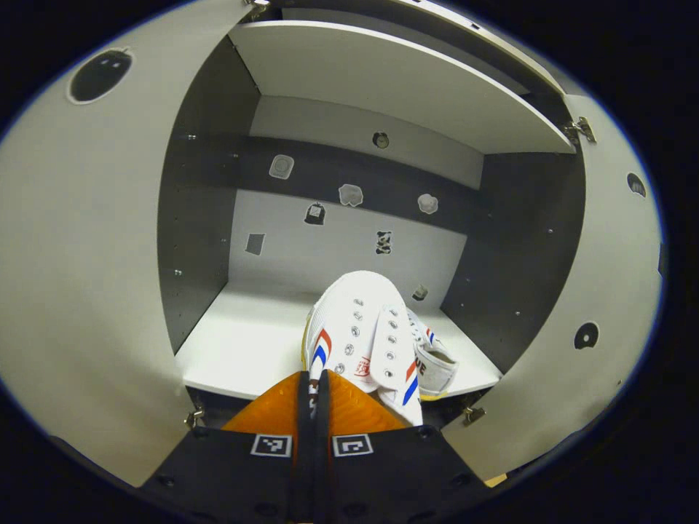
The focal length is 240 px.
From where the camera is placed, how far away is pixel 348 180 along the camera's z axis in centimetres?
52.1

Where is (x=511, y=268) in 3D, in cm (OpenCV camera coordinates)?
(39.7, 1.4, 46.5)

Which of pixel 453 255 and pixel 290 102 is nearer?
pixel 290 102

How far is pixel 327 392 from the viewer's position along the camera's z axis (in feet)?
0.323

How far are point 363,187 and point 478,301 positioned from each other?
0.447 m

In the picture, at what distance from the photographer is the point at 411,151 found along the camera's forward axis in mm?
523

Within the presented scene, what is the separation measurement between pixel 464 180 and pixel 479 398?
2.094 feet

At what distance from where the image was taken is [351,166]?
50.9cm

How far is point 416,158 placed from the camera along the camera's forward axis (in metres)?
0.532

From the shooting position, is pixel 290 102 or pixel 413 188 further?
pixel 413 188

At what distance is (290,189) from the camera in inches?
19.57

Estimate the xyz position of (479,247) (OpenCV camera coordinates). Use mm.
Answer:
(384, -50, 606)

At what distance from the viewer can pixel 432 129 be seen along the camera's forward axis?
0.499m

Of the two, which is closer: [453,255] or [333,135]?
[333,135]

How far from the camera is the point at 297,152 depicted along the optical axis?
465 millimetres

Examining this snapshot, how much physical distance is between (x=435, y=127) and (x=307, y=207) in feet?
1.383

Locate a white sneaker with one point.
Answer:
(365, 342)

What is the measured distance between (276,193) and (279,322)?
32.7cm
